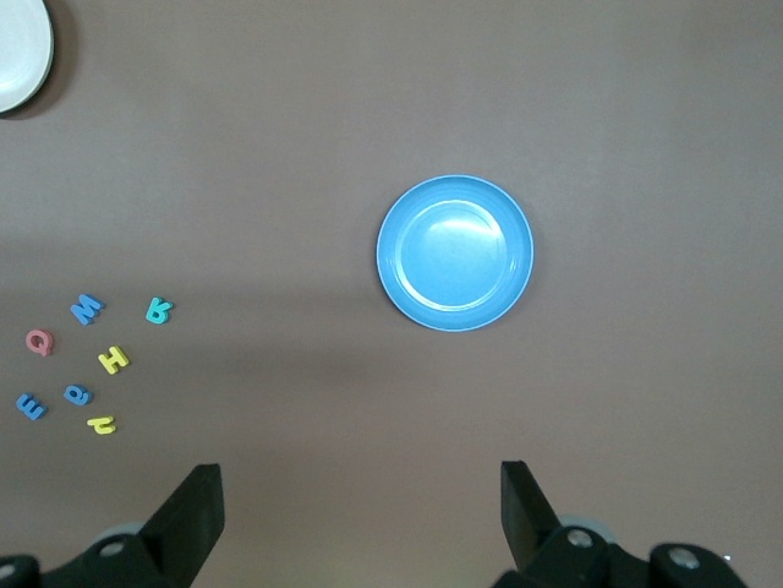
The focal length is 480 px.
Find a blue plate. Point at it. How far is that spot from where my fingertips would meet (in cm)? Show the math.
Where the fingertips would meet: pixel (362, 468), depth ≈ 16.4 cm
Blue plate: pixel (455, 239), depth ≈ 61.3 cm
Ahead = object depth − fingertip depth = 61.3 − 16.4 = 44.9 cm
Right of the fingertips ≈ 9.0 cm
Down from the fingertips ≈ -13.3 cm
Total distance = √(ahead² + right² + down²) = √(44.9² + 9.0² + (-13.3)²) = 47.7 cm
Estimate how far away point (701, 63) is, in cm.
57.4
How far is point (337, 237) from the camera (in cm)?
62.5
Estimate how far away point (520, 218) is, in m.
0.59
